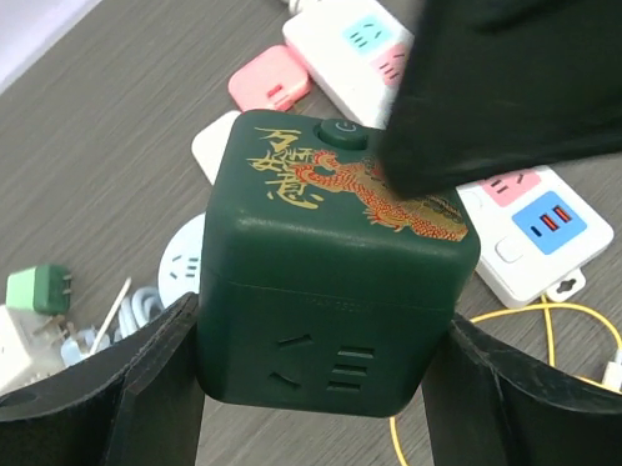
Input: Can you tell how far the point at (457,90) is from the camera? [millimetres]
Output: 79 millimetres.
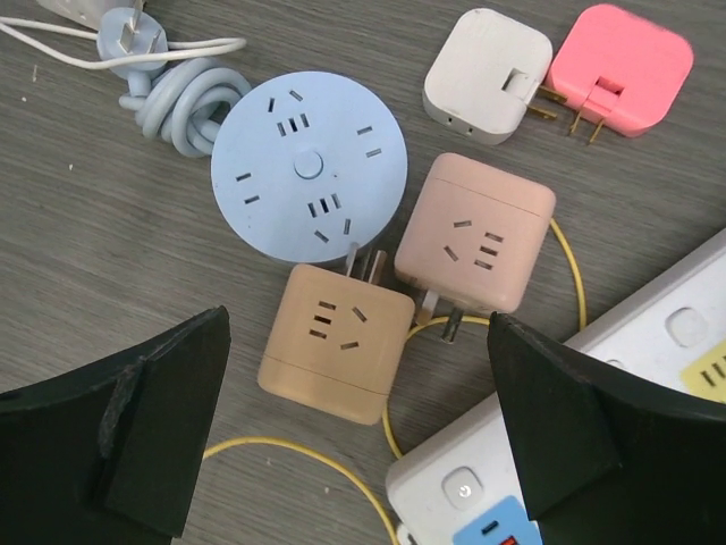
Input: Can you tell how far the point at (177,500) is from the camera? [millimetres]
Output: 111 millimetres.
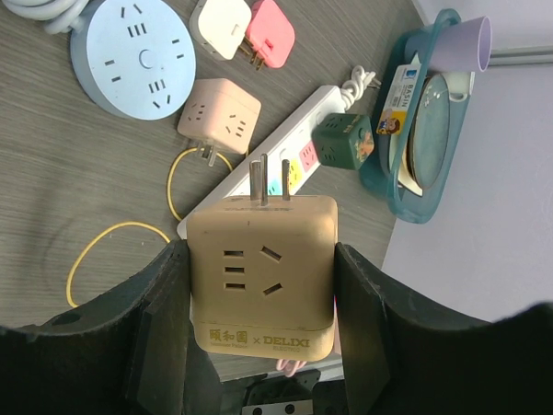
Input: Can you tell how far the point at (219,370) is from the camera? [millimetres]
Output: 487 millimetres.
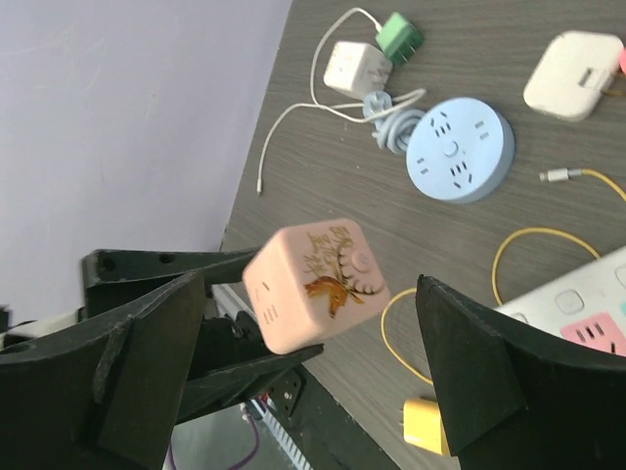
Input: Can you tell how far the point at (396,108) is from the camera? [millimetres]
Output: 406 millimetres.
